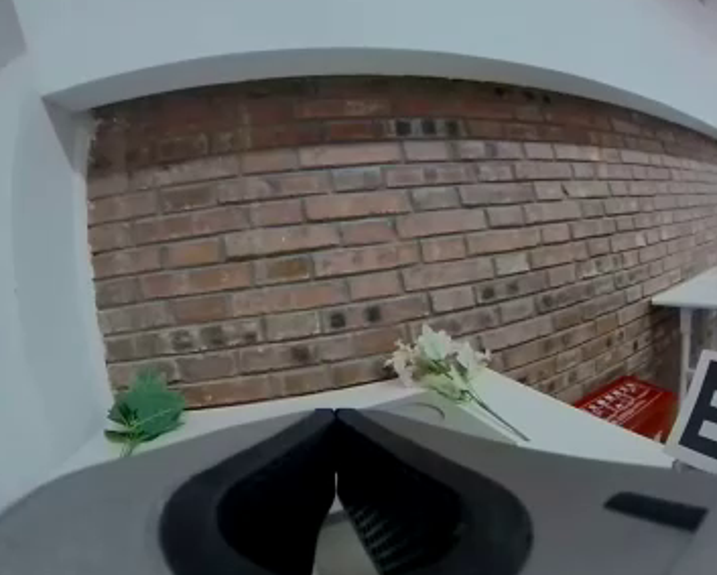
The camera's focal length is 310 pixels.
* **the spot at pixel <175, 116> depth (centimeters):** 54.3
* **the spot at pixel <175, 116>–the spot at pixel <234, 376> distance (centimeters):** 58.2
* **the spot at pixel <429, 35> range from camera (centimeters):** 51.3
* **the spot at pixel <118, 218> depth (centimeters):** 52.5
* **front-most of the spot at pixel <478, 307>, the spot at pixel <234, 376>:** spot at pixel <234, 376>
